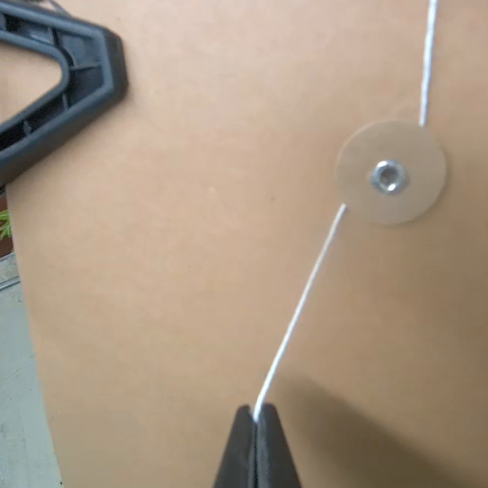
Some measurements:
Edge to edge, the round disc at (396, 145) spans twenty-three millimetres.
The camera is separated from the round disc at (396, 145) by eighty millimetres.
